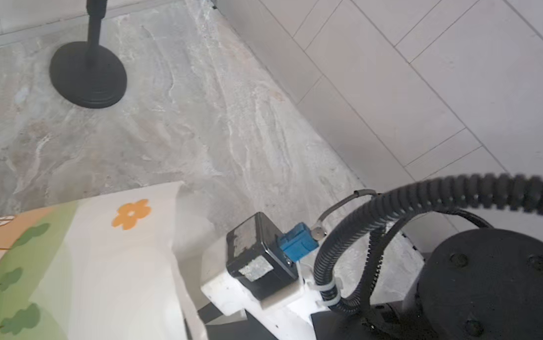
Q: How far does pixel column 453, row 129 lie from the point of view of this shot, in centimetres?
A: 65 cm
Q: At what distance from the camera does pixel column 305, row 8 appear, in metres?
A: 0.69 m
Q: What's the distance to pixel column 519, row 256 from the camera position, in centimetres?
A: 18 cm
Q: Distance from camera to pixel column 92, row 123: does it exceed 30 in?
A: No
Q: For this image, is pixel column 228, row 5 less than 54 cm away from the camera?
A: No
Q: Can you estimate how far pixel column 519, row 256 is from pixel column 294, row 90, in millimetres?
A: 630 mm
